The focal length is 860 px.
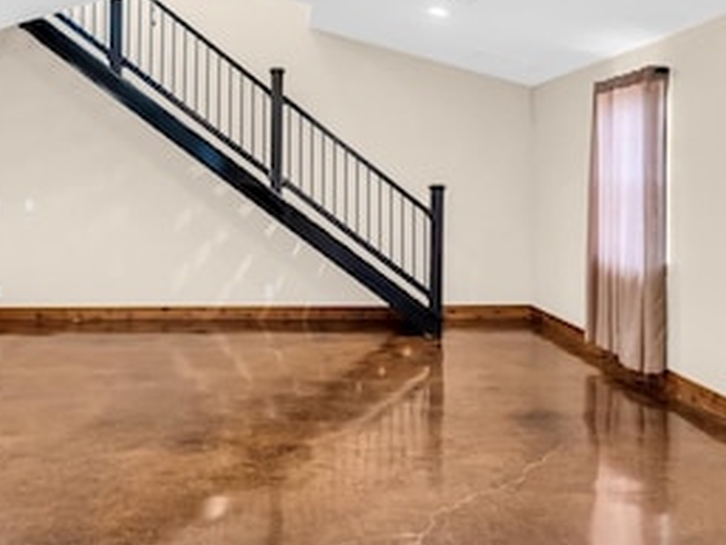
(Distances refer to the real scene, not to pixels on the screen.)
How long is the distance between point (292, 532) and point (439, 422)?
6.32 ft

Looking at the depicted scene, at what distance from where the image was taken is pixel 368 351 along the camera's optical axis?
746 centimetres

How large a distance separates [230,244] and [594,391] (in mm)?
4093

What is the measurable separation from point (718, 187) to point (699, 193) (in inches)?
9.9

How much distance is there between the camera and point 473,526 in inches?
146

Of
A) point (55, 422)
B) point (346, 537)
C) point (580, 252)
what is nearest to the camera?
point (346, 537)

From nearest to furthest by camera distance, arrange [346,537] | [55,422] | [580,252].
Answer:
[346,537], [55,422], [580,252]

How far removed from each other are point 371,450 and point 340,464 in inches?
12.2

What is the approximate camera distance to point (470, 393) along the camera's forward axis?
6.08 meters

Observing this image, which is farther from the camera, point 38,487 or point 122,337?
point 122,337

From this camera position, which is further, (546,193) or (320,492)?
(546,193)

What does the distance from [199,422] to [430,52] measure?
192 inches

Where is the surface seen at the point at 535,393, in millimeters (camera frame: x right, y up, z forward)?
(1152, -827, 6088)

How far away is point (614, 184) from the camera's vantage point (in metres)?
6.75

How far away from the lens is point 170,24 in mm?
8657

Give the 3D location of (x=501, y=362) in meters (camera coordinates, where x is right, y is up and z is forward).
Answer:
(1.09, -0.73, 7.16)

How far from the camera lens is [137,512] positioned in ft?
12.2

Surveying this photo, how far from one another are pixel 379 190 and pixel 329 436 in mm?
4371

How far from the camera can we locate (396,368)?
269 inches

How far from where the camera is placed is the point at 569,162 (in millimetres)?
8116

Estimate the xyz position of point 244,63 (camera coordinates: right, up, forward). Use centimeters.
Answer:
(-125, 217, 877)

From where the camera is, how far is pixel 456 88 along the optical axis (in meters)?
9.03

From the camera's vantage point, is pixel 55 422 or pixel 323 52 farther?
pixel 323 52
